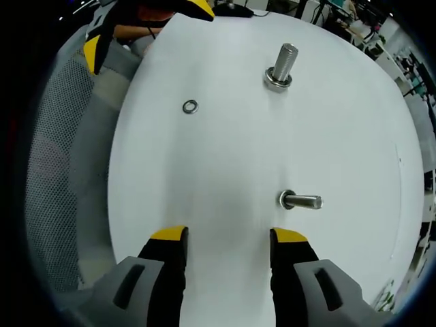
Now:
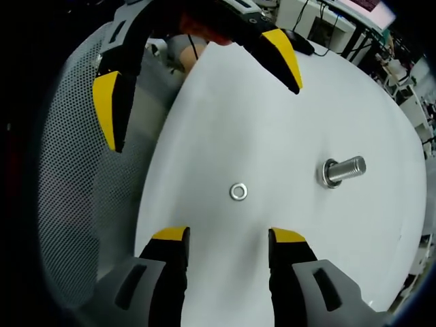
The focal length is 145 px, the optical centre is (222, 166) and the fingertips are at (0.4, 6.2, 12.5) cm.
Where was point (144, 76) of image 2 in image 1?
[112, 58]
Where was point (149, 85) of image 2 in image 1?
[116, 66]
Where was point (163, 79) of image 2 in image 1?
[127, 56]
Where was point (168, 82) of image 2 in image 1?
[131, 58]
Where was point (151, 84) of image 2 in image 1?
[117, 63]
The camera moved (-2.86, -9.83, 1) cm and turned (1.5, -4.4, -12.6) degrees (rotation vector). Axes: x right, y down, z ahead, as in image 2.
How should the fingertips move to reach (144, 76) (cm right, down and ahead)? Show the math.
Match in image 1: (112, 58)
Lens distortion: too large to triangulate
Estimated depth ≈ 14.8 cm
Right of the camera ≈ -10.6 cm
Down from the camera ≈ -12.3 cm
From the fingertips = (right, down, depth) - fingertips = (-10.6, -12.3, 14.8) - (0.4, 6.2, 12.5) = (-11.0, -18.5, 2.3) cm
Between the fingers? no
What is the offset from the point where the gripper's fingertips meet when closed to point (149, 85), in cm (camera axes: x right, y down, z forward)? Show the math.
Match in image 1: (116, 66)
Lens distortion: too large to triangulate
Estimated depth ≈ 16.2 cm
Right of the camera ≈ -10.3 cm
Down from the camera ≈ -11.5 cm
From the fingertips = (right, down, depth) - fingertips = (-10.3, -11.5, 16.2) - (0.4, 6.2, 12.5) = (-10.7, -17.7, 3.7) cm
Between the fingers? no
